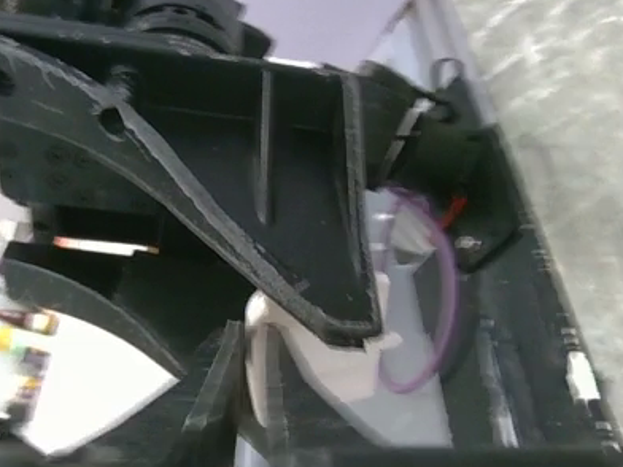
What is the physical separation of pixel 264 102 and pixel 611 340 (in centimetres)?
28.2

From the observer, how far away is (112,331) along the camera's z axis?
0.657ft

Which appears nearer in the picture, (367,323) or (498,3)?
(367,323)

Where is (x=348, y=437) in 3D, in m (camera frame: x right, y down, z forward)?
(0.005, 0.026, 0.080)

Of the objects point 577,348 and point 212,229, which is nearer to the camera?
point 212,229

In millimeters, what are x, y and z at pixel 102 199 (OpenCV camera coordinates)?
(-68, -11, 199)

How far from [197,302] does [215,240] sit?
0.062 meters

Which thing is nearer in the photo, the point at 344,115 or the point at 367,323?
the point at 367,323

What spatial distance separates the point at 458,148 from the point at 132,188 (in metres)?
0.356

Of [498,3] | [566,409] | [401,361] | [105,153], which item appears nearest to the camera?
[105,153]

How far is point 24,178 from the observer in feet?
0.626

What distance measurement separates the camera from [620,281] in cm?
36.7

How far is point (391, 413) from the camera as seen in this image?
514mm

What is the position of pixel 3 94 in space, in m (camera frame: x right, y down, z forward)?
(-0.079, -0.036, 0.158)

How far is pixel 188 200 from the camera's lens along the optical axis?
14.5 centimetres

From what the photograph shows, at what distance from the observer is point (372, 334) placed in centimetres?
12.8

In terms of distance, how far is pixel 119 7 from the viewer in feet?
0.820

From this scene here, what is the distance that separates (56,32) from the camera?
0.514 feet

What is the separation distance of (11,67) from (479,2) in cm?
54.5

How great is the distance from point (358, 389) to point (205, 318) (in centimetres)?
6.9

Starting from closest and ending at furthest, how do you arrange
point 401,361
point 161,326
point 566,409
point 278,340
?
1. point 278,340
2. point 161,326
3. point 566,409
4. point 401,361

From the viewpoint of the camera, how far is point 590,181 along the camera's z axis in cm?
41.2

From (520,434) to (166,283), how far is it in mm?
279
